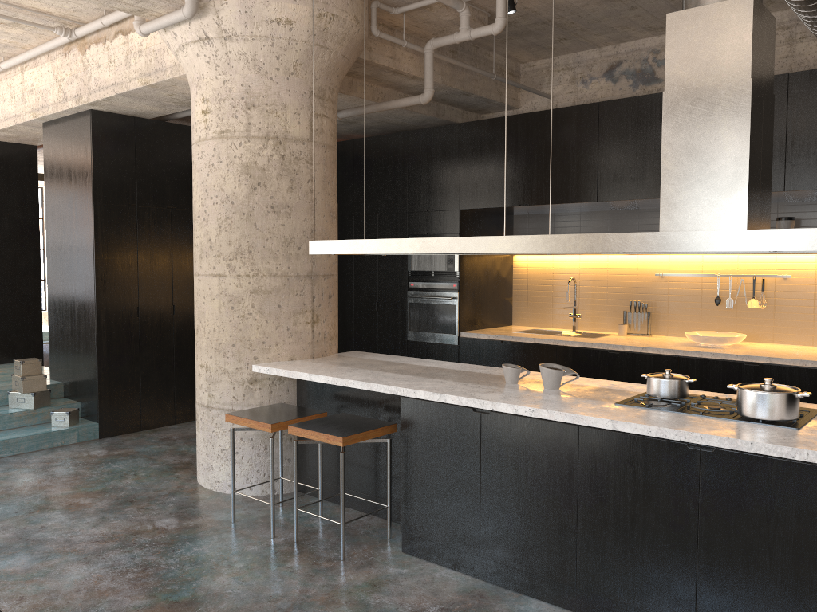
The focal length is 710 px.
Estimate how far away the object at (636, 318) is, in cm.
680.7
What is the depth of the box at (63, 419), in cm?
647.3
